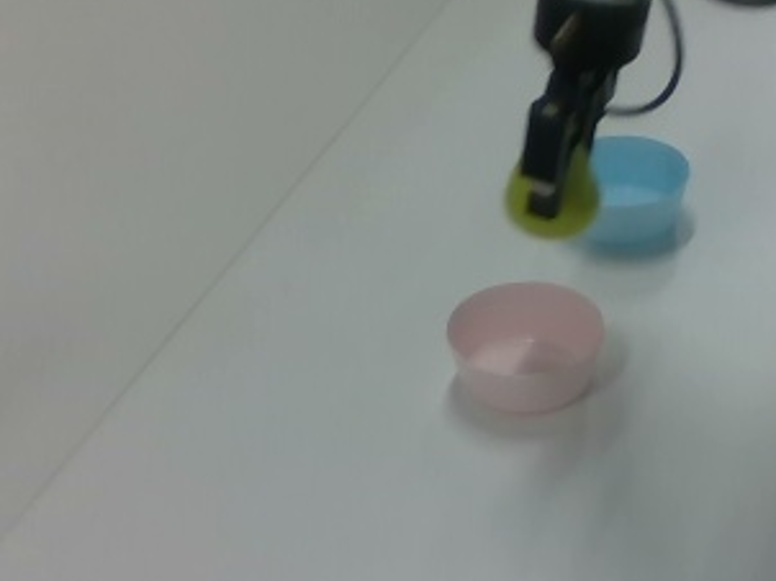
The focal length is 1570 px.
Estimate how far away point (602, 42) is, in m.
1.005
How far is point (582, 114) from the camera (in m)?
1.052
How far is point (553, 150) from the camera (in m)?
1.027
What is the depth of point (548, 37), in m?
1.019
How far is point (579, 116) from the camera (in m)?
1.058
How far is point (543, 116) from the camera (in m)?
1.015
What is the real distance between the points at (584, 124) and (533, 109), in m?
0.051
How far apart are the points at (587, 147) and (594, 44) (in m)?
0.144
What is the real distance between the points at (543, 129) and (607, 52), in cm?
6.4
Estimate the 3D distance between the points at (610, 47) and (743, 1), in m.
0.144
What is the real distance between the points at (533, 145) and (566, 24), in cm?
8.1
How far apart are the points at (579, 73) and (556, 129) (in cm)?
4.1
